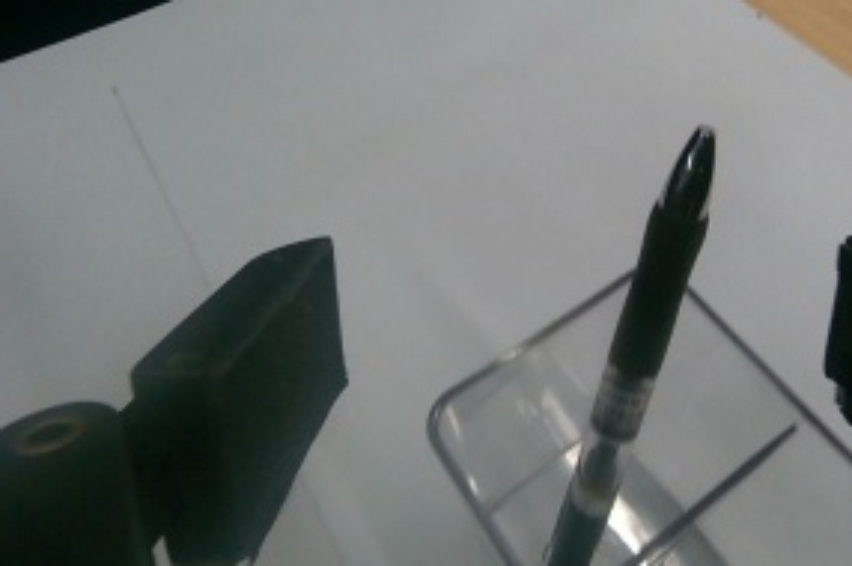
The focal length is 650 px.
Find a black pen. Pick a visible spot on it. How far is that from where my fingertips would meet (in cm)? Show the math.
Where the fingertips would meet: pixel (576, 287), depth ≈ 11.2 cm
Black pen: pixel (677, 215), depth ≈ 12.2 cm
Forward = object depth − fingertip depth = 12.2 − 11.2 = 1.0 cm
Right of the fingertips ≈ 2.0 cm
Down from the fingertips ≈ -1.3 cm
Total distance = √(forward² + right² + down²) = √(1.0² + 2.0² + (-1.3)²) = 2.6 cm
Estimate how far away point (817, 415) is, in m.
0.22
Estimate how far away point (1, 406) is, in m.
0.23
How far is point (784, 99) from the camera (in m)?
0.31
